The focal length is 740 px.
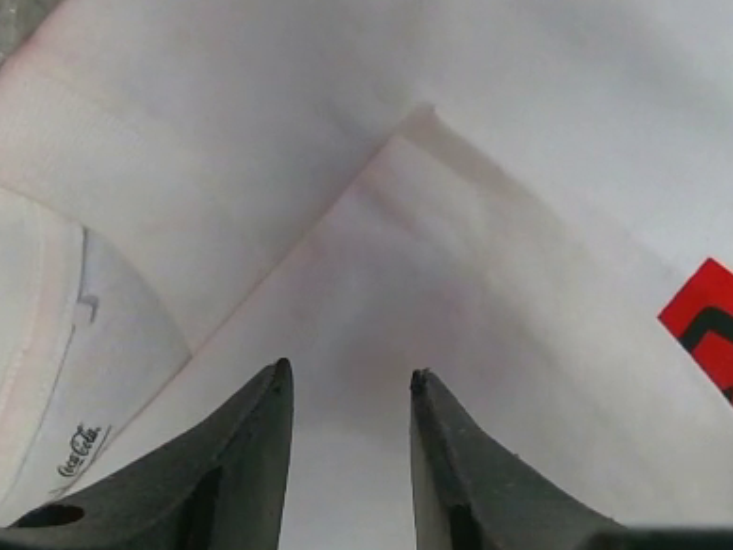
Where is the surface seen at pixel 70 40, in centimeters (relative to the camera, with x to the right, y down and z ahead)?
(-5.4, -4.2, 13.5)

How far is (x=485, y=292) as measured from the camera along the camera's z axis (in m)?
0.19

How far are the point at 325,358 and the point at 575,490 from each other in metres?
0.10

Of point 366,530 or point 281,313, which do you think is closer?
point 281,313

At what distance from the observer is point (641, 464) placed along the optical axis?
22.5cm

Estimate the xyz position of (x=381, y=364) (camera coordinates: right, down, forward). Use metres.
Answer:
(0.004, 0.023, 0.189)

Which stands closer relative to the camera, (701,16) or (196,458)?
(196,458)

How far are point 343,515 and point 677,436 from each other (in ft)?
0.35

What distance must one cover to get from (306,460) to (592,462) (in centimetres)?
8.7

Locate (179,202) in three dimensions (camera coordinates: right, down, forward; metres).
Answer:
(-0.039, -0.015, 0.157)

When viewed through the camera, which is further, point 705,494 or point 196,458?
point 705,494

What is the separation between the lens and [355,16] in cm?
15.0

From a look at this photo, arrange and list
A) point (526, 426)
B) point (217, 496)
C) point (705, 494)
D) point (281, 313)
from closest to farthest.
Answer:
point (217, 496)
point (281, 313)
point (526, 426)
point (705, 494)

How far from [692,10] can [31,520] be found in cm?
16.6

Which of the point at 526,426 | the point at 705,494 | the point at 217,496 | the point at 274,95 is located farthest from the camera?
the point at 705,494

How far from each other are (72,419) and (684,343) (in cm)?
16.8

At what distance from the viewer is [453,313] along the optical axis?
187 millimetres

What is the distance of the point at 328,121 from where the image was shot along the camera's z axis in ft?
0.52

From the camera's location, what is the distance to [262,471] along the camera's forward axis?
0.11 metres

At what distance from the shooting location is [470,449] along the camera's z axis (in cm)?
9.9

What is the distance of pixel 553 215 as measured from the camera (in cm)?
18.2

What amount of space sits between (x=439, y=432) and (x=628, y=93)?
0.11 m

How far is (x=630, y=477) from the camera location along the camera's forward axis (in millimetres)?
226
